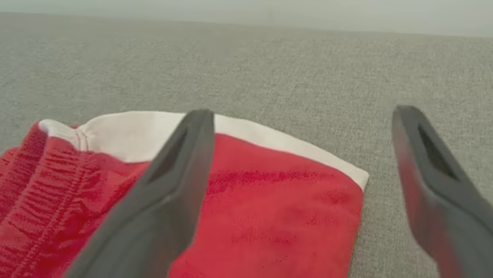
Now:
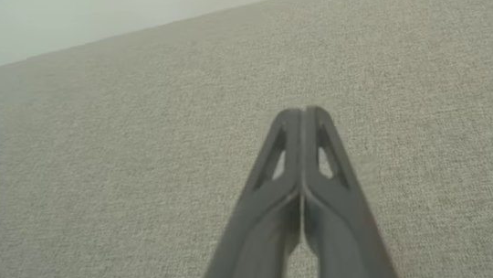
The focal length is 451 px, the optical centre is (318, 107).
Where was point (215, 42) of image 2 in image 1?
[269, 119]
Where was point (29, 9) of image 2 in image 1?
out of view
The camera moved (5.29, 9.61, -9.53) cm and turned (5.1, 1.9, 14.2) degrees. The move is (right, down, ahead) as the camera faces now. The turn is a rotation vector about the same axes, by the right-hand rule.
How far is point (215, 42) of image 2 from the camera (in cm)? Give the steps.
In image 1: (269, 119)
Lens distortion: small
Corrected for the turn = (269, 119) rotated by (-5.1, -1.9, -14.2) degrees = (263, 173)
Disparity in y = 173 - 42 = 131 px
Pixels from centre = 173 - 107 = 66 px
Depth = (focal length · move down - pixels from centre · move ahead) / disparity = (451 · 9.61 - 66 · (-9.53)) / 131 = (4334.11 - (-628.98)) / 131 = 4963.09 / 131 = 37.9 cm
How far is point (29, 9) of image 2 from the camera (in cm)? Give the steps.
In image 1: out of view, so can't triangulate
Depth ≈ 68.0 cm
